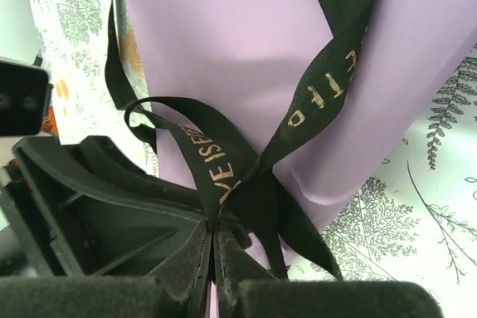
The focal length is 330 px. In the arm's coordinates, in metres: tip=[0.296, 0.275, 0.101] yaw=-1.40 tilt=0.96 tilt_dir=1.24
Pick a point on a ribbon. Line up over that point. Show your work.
Ribbon: at (207, 164)
Where the gripper would land: (246, 211)
Error right in the image ~ -0.020 m
Error up in the image ~ 0.021 m
Image right, in the arm's axes = (cos(yaw), sin(yaw)) = (cos(-1.40), sin(-1.40)) = (0.170, -0.985)
Image up, in the arm's axes = (-sin(yaw), cos(yaw)) = (0.985, 0.170)
Move = error right * image right + error up * image up = -0.020 * (0.170, -0.985) + 0.021 * (0.985, 0.170) = (0.017, 0.023) m
New position = tip + move = (0.296, 0.275) + (0.017, 0.023) = (0.313, 0.298) m
Distance to move = sqrt(0.017**2 + 0.023**2) = 0.029 m
Already lined up (within 0.02 m)? 0.029 >= 0.02, so no
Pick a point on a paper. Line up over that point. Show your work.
Paper: at (223, 54)
Where the gripper would land: (246, 211)
Error right in the image ~ -0.087 m
Error up in the image ~ 0.065 m
Image right, in the arm's axes = (cos(yaw), sin(yaw)) = (cos(-1.40), sin(-1.40)) = (0.170, -0.985)
Image up, in the arm's axes = (-sin(yaw), cos(yaw)) = (0.985, 0.170)
Move = error right * image right + error up * image up = -0.087 * (0.170, -0.985) + 0.065 * (0.985, 0.170) = (0.049, 0.097) m
New position = tip + move = (0.296, 0.275) + (0.049, 0.097) = (0.345, 0.372) m
Distance to move = sqrt(0.049**2 + 0.097**2) = 0.109 m
Already lined up (within 0.02 m)? 0.109 >= 0.02, so no
